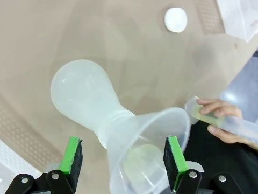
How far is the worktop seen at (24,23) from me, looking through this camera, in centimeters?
25.5 cm.

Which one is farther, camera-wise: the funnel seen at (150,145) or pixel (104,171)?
Pixel (104,171).

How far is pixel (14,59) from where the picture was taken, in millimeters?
265 mm.

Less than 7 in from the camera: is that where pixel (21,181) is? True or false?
True.

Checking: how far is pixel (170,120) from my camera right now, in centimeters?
17.3 cm.

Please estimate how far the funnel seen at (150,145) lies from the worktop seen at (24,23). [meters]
0.251 m.

